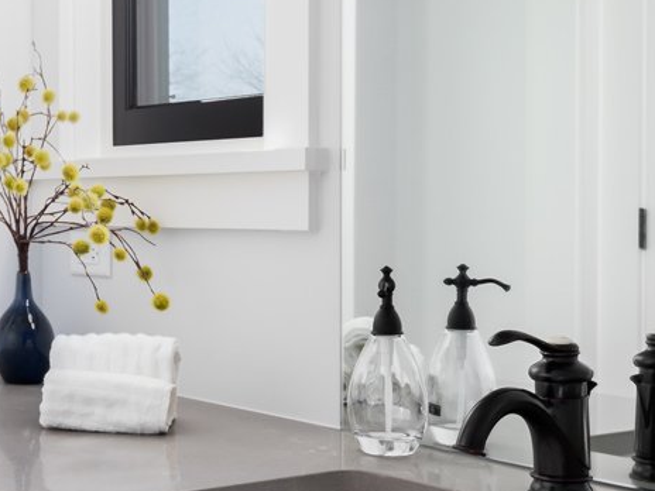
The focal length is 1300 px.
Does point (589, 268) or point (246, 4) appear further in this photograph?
point (246, 4)

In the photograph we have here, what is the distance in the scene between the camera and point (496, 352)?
1566mm

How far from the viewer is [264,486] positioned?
4.55 feet

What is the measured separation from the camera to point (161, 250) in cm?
207

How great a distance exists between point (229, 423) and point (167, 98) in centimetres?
66

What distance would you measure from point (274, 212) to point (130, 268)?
0.40 m

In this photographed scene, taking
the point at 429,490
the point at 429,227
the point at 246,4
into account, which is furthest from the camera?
the point at 246,4

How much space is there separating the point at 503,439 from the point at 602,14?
486 millimetres

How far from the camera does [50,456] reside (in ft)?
4.82

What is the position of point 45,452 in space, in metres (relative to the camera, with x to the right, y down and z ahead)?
(-0.33, 0.24, 1.49)

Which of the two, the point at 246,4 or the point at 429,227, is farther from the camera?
the point at 246,4

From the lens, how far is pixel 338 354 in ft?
5.70

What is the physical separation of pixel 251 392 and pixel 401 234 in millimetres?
377

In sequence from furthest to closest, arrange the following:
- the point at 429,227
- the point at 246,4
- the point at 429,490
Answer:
1. the point at 246,4
2. the point at 429,227
3. the point at 429,490

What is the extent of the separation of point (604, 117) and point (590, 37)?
9cm

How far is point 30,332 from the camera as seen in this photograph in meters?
2.05

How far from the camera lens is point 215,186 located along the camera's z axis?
6.34 ft

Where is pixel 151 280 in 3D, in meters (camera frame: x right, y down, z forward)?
(-0.28, 0.06, 2.10)

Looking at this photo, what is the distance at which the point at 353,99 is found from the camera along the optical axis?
5.69 feet

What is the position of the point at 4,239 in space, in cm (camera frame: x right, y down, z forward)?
(-57, -1, 224)

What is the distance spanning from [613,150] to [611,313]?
6.7 inches

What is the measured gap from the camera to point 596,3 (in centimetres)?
145
